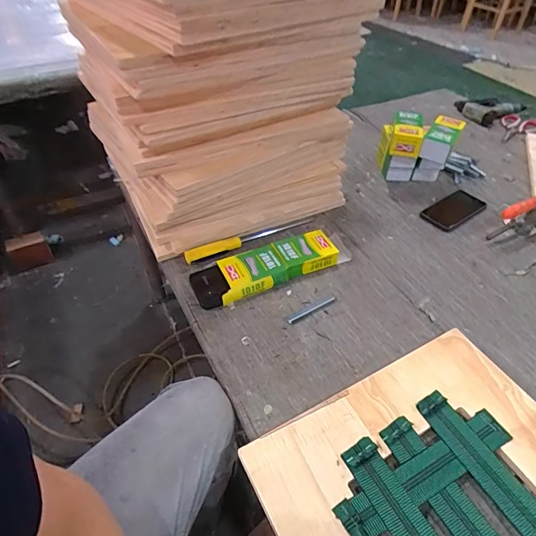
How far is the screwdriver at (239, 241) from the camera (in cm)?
81.1
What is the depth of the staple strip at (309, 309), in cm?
69.6
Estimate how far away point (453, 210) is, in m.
0.91
